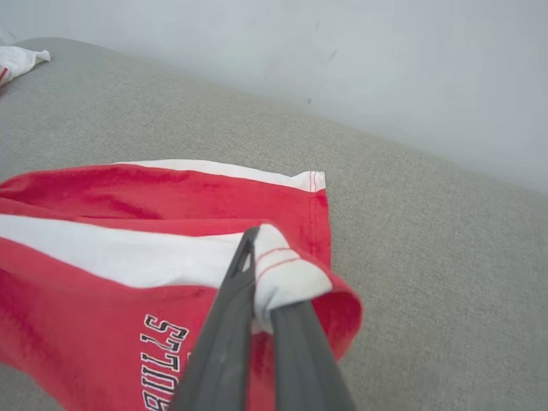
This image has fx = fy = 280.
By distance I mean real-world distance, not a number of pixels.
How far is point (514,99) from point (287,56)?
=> Approx. 35.2 cm
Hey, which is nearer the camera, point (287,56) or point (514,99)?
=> Point (514,99)
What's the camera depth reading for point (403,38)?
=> Approx. 40.7 cm
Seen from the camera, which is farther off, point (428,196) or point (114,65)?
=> Point (114,65)
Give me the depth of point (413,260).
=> Approx. 22.8 cm
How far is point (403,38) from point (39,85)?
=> Approx. 51.8 cm
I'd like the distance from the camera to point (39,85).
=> Approx. 38.8 cm
